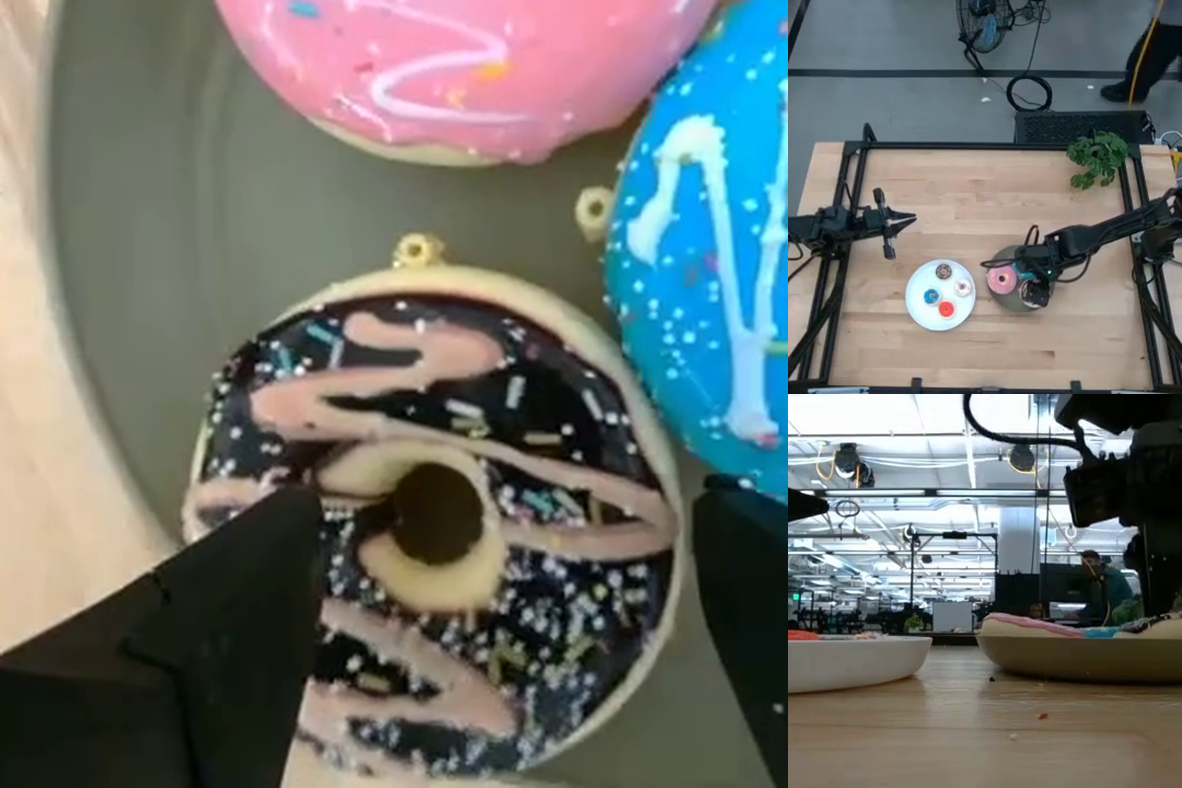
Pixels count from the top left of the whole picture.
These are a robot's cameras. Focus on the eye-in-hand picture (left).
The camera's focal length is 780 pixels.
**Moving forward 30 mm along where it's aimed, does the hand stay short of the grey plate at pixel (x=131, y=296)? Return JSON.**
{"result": true}

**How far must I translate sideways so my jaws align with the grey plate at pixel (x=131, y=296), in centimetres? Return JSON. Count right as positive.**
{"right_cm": -6.8}

